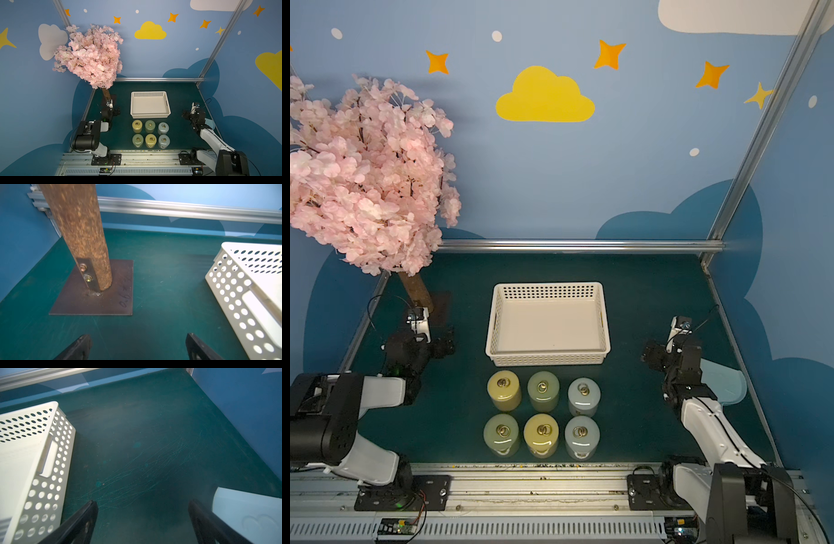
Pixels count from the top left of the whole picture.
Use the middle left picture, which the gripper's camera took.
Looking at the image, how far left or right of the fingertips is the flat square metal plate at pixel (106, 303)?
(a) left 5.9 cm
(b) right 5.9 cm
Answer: a
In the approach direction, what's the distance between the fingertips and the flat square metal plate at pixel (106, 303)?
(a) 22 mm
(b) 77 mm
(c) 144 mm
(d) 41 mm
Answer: b
